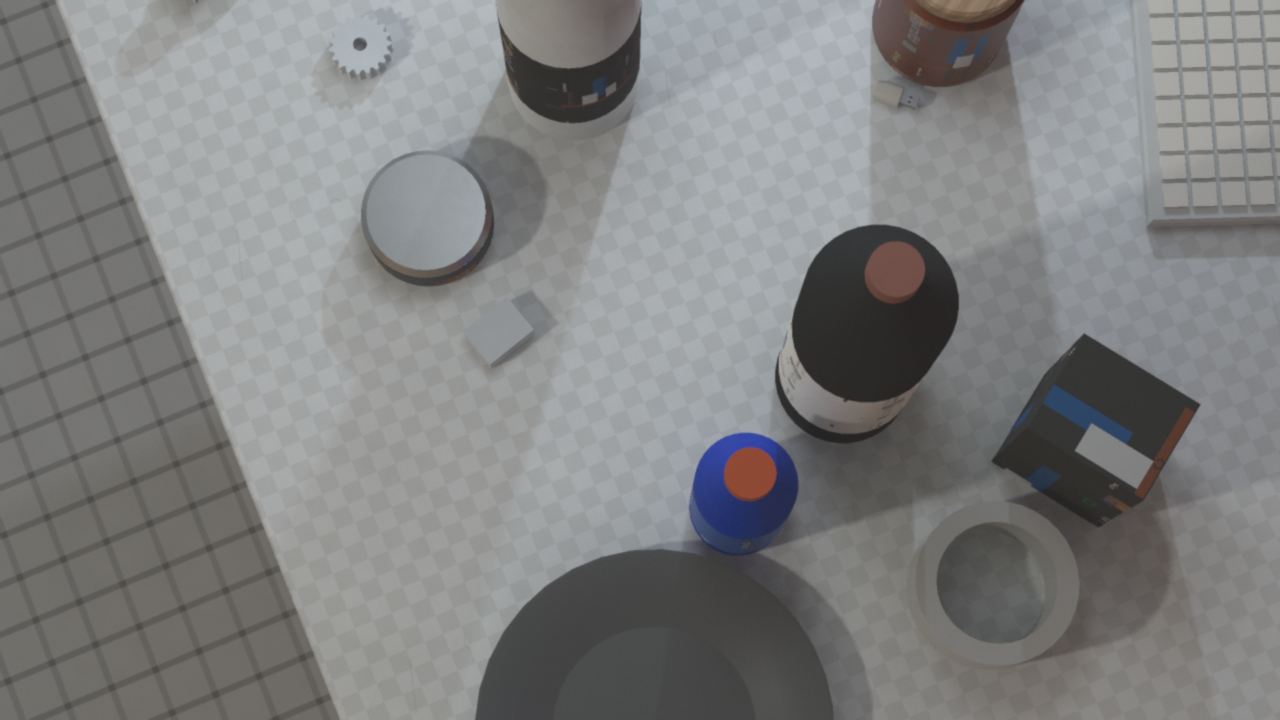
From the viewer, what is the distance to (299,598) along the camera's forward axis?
1.510 meters

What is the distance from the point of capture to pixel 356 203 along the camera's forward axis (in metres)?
1.559

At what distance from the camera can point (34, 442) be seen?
2.437m

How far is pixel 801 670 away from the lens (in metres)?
1.486

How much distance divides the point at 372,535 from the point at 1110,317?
0.503m

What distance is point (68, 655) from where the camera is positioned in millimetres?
2396

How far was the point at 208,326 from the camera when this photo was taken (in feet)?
5.061

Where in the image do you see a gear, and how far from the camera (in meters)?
[358,36], 1.566 meters

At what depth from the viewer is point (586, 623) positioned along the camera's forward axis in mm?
1499

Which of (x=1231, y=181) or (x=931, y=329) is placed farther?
(x=1231, y=181)

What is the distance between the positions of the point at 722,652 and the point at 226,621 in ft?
3.357

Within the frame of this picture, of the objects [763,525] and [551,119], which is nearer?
[763,525]

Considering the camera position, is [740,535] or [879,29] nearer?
[740,535]

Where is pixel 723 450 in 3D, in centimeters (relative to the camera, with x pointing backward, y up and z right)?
(-140.5, -5.4, 5.0)

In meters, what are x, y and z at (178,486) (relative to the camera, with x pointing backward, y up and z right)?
(-2.430, -0.130, -0.476)

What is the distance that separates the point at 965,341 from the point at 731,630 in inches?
9.65

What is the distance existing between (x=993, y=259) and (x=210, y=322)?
51.6 centimetres

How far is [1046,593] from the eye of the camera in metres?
1.506
